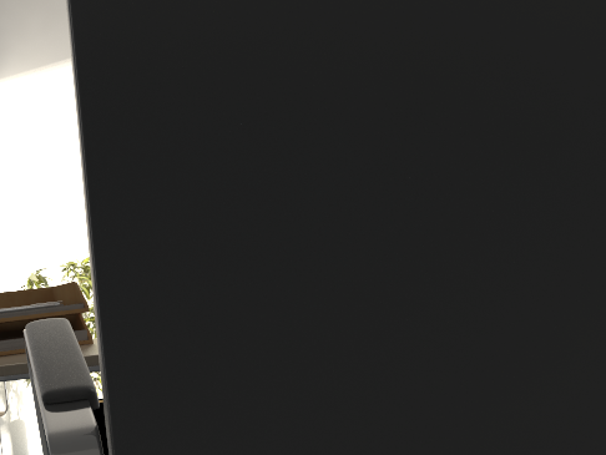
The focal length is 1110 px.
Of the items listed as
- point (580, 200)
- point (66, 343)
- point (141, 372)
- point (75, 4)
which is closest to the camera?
point (75, 4)

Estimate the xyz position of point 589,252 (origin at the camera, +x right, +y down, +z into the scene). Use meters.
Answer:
(0.26, 0.02, 0.99)

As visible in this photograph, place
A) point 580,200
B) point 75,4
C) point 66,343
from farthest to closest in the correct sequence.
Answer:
point 66,343 > point 580,200 > point 75,4

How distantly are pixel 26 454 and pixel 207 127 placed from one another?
18.6 feet

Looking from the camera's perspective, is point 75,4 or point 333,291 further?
point 333,291

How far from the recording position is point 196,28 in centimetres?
85

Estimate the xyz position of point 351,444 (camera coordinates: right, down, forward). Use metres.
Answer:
(0.04, 0.19, 0.94)

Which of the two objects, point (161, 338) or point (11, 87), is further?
point (11, 87)

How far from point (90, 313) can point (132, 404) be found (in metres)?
5.28

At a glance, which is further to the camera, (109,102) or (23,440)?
(23,440)

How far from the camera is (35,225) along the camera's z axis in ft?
21.2

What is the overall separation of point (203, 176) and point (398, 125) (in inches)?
6.5

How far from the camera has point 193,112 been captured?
87 centimetres

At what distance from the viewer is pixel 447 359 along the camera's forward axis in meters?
0.97

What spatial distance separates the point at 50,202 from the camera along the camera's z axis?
647 centimetres

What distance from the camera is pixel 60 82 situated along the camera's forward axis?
651cm

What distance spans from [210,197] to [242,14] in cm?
14

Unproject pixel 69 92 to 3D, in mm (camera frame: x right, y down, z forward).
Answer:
(-1319, -764, 6508)

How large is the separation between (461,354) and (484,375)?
3 centimetres

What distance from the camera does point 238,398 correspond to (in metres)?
0.92

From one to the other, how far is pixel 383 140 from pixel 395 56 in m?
0.07

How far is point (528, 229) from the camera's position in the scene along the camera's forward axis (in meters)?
0.97

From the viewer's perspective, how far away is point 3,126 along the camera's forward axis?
21.3ft
